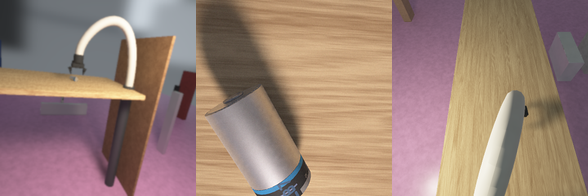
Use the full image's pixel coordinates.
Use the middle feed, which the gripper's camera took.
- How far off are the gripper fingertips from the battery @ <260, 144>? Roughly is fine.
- 1 inch
